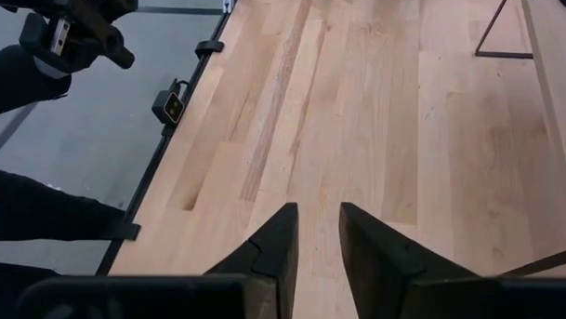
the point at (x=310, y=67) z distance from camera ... 595 millimeters
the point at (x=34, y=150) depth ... 1737 millimeters
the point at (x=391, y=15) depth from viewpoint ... 644 millimeters
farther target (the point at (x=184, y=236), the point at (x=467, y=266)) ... The point at (x=184, y=236)
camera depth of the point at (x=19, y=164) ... 1699 millimeters
